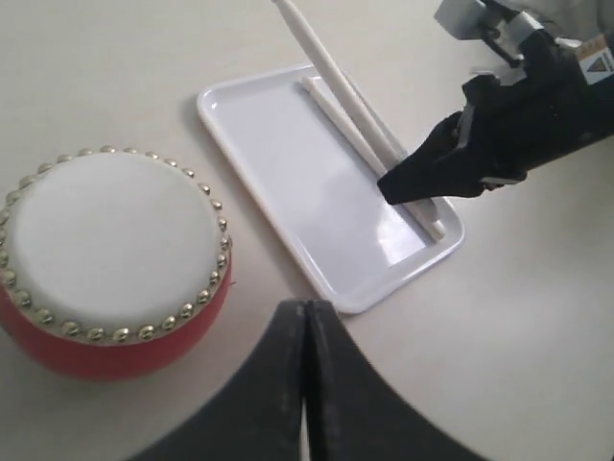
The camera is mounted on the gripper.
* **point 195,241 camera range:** 10.7 inches.
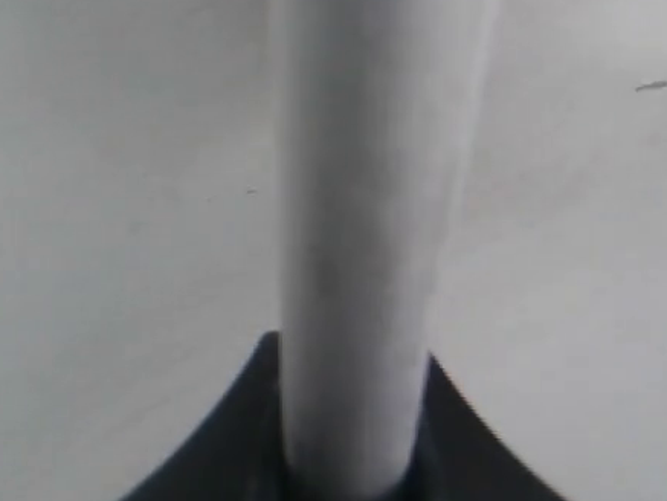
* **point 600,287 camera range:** 11.9 inches.
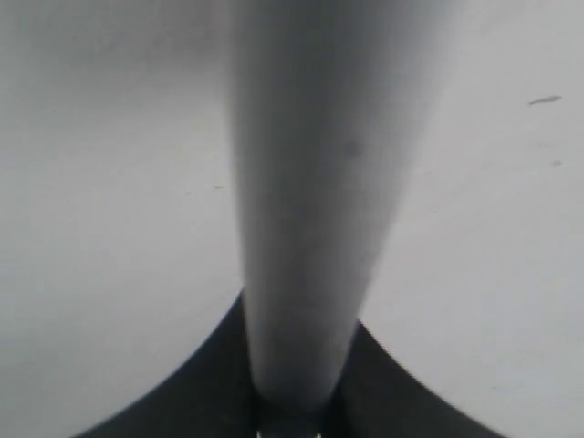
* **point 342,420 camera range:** 2.8 inches.
